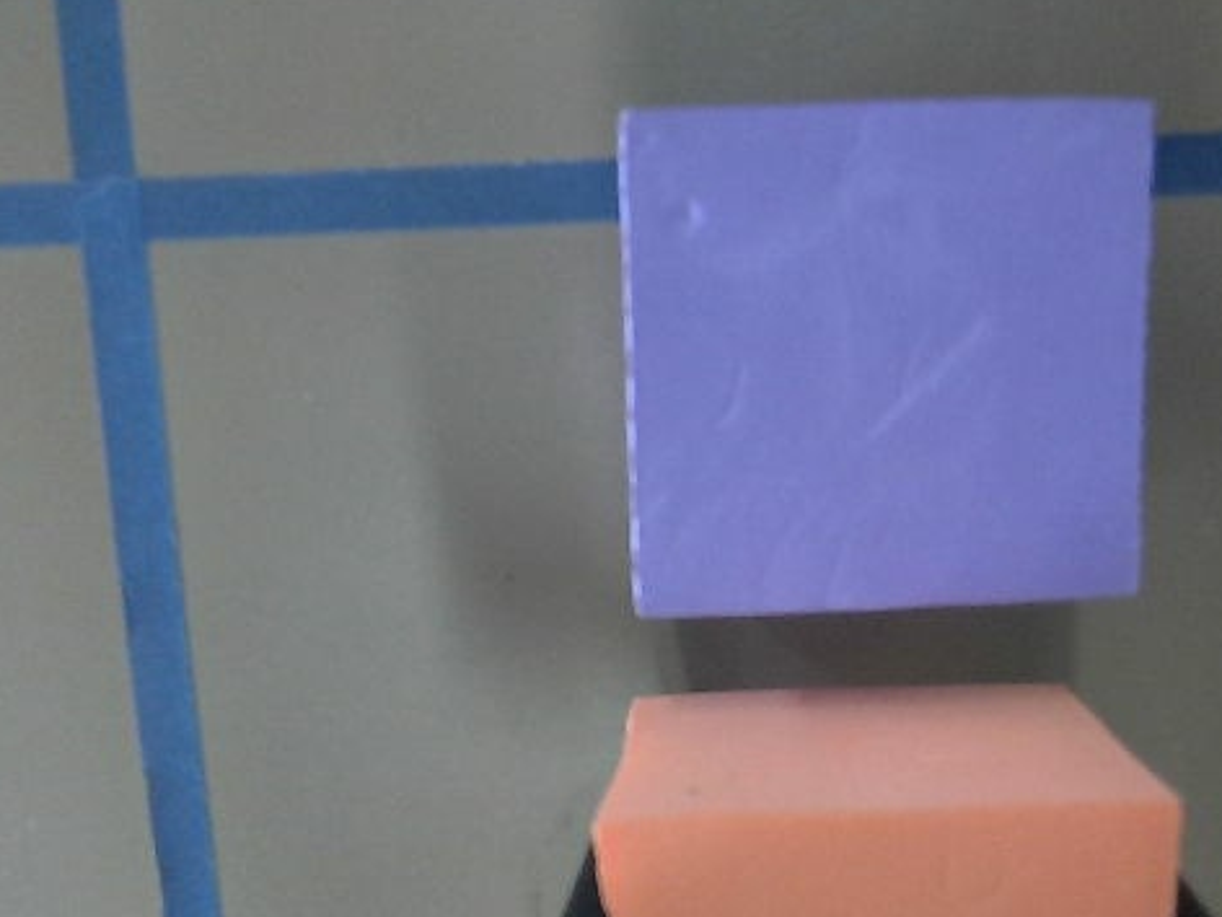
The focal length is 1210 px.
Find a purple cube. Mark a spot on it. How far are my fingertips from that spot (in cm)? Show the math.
Where the fingertips would meet: pixel (873, 875), depth ≈ 15.9 cm
Purple cube: pixel (886, 299), depth ≈ 14.0 cm
Ahead = object depth − fingertip depth = 14.0 − 15.9 = -1.9 cm
Right of the fingertips ≈ 0.0 cm
Down from the fingertips ≈ -7.1 cm
Distance = √(ahead² + right² + down²) = √((-1.9)² + 0.0² + (-7.1)²) = 7.3 cm
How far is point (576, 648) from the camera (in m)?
0.21
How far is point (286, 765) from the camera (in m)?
0.21
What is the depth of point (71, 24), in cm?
18.7
